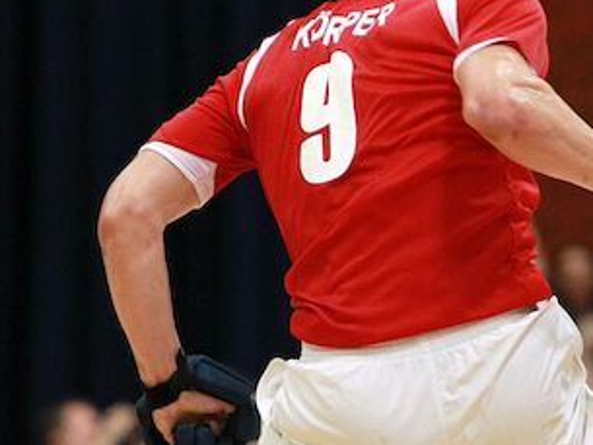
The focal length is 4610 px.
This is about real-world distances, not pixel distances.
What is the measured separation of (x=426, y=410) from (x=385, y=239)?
1.07 feet

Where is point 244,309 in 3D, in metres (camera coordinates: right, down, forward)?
(-0.27, 0.45, 23.64)

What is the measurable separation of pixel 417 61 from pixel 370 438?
69 cm

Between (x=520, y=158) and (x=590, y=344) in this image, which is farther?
(x=590, y=344)

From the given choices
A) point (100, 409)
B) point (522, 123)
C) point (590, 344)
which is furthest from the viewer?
point (100, 409)

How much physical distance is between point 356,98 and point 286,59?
0.32 m

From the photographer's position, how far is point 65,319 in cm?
2355

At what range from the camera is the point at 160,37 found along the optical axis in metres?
23.8

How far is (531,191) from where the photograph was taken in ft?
27.8

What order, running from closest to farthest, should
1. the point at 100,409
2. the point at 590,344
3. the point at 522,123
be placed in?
the point at 522,123 → the point at 590,344 → the point at 100,409

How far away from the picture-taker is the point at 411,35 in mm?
8260

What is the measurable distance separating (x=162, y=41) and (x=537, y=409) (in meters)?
15.7

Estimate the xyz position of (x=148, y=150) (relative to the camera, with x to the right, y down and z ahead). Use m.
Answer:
(-0.29, -0.14, 8.91)

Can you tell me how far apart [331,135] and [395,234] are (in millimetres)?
242

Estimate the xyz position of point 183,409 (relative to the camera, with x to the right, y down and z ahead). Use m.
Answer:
(-0.22, 0.36, 8.93)

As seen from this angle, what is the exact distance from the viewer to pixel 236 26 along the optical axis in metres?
23.7

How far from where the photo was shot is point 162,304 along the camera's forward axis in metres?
8.84

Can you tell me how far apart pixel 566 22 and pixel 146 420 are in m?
15.4

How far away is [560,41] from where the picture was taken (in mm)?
24170

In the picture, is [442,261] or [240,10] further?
[240,10]

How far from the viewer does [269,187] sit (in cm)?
865

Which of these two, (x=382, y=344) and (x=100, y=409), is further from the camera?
(x=100, y=409)

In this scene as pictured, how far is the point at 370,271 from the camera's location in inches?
324
